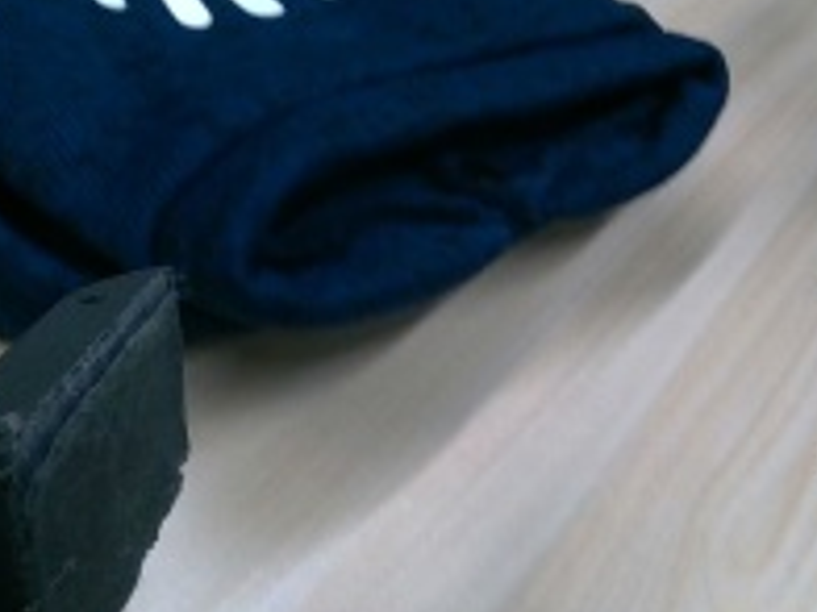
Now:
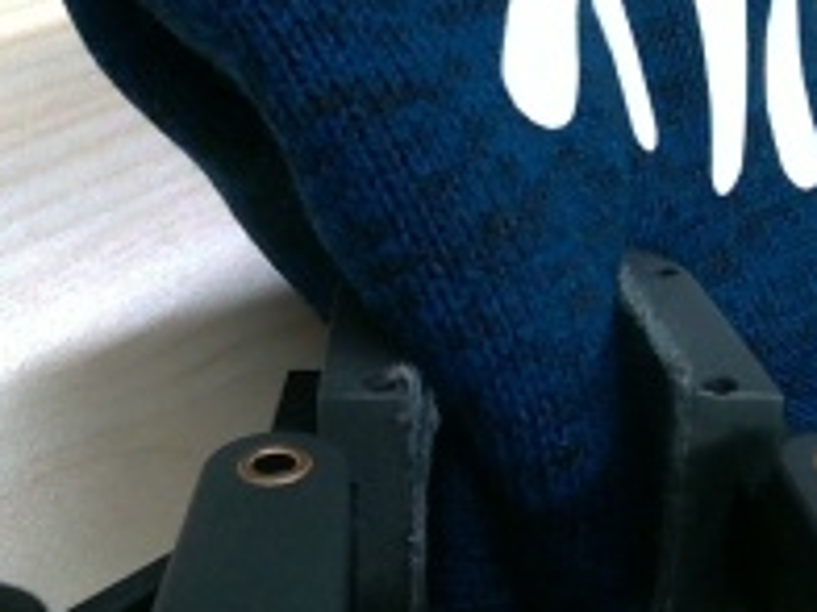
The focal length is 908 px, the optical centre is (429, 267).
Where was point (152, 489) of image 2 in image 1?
hidden
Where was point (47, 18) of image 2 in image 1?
out of view
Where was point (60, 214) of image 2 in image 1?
hidden
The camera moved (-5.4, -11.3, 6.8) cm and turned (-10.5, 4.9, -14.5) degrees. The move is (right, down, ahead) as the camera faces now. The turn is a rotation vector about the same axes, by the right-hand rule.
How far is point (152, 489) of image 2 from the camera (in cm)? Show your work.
Same point in image 1: hidden, so can't triangulate
Depth ≈ 14.3 cm
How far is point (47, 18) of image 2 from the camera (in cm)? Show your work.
Same point in image 1: out of view, so can't triangulate
Depth ≈ 17.7 cm
